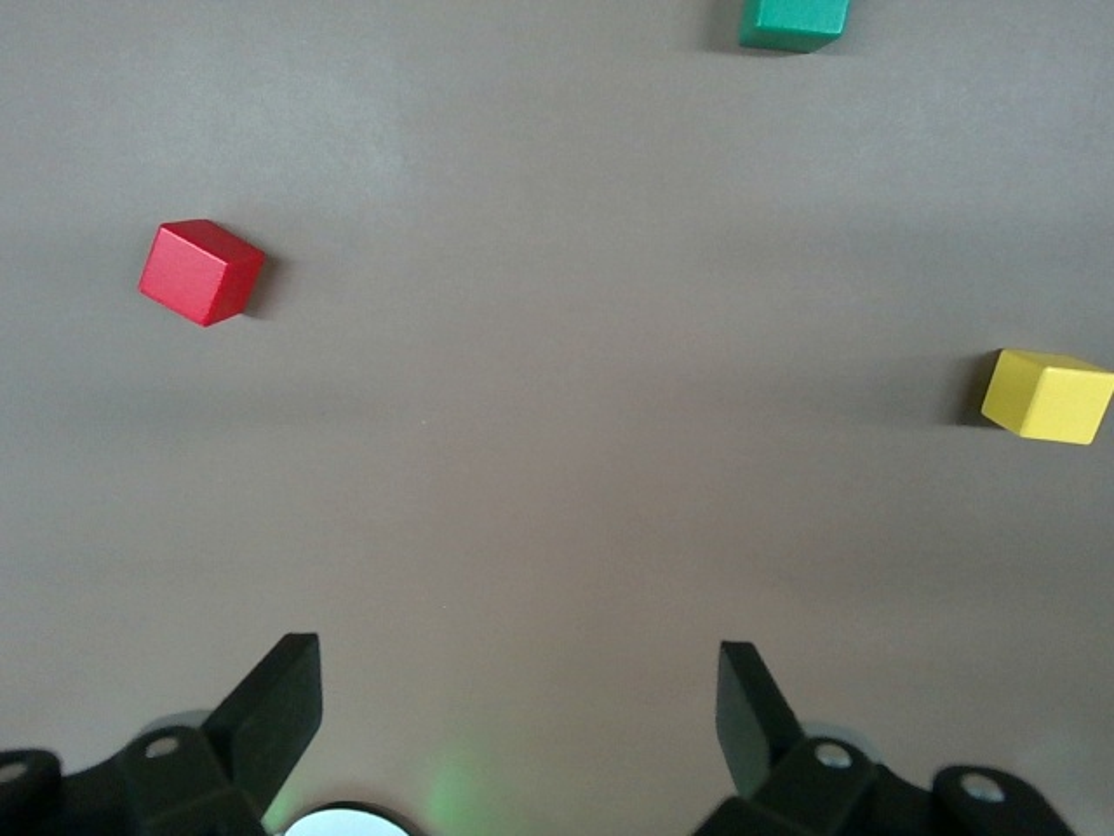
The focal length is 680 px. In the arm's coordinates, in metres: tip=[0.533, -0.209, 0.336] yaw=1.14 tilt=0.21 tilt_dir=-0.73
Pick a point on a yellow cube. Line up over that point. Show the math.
Yellow cube: pixel (1041, 396)
Going straight down, the gripper lands at: (576, 376)
Offset right in the picture ≈ 0.305 m
Offset up in the picture ≈ -0.006 m
Picture right, in the arm's axes = (cos(yaw), sin(yaw)) = (cos(1.14), sin(1.14)) = (0.418, 0.909)
Picture up, in the arm's axes = (-sin(yaw), cos(yaw)) = (-0.909, 0.418)
Move = offset right · picture right + offset up · picture up = 0.305 · (0.418, 0.909) + (-0.006) · (-0.909, 0.418) = (0.133, 0.275) m
New position = tip + move = (0.533, -0.209) + (0.133, 0.275) = (0.666, 0.066) m
Length of the move = √(0.133² + 0.275²) = 0.305 m
Lined up already (within 0.02 m)? 0.305 ≥ 0.02, so no
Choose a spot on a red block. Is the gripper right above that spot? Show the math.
Red block: pixel (199, 274)
Going straight down, the gripper lands at: (576, 376)
Offset right in the picture ≈ -0.237 m
Offset up in the picture ≈ 0.083 m
Picture right, in the arm's axes = (cos(yaw), sin(yaw)) = (cos(1.14), sin(1.14)) = (0.418, 0.909)
Picture up, in the arm's axes = (-sin(yaw), cos(yaw)) = (-0.909, 0.418)
Move = offset right · picture right + offset up · picture up = -0.237 · (0.418, 0.909) + 0.083 · (-0.909, 0.418) = (-0.175, -0.181) m
New position = tip + move = (0.533, -0.209) + (-0.175, -0.181) = (0.358, -0.390) m
Length of the move = √((-0.175)² + (-0.181)²) = 0.252 m
Lined up (within 0.02 m)? 0.252 ≥ 0.02, so no
